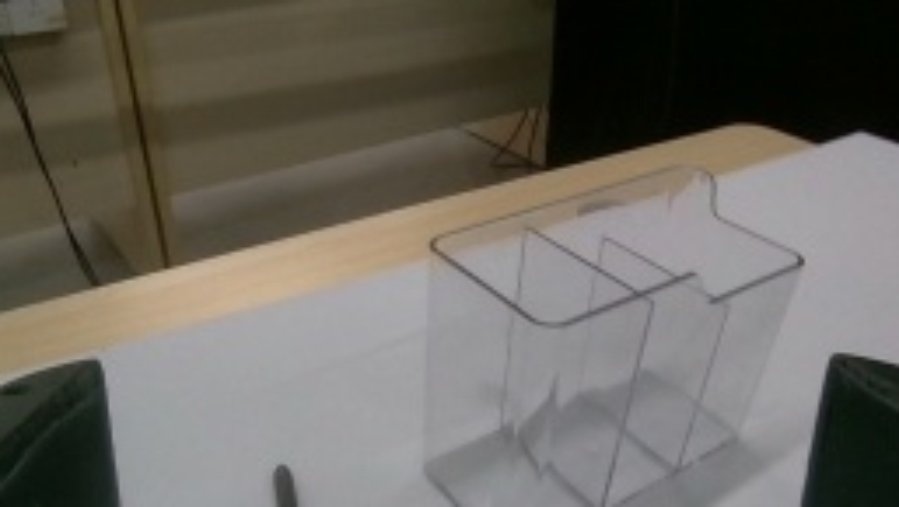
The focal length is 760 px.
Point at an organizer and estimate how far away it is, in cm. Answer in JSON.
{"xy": [617, 403], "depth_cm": 24.5}
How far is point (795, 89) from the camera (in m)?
1.238
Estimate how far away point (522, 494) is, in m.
0.247
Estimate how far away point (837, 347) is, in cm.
37.1
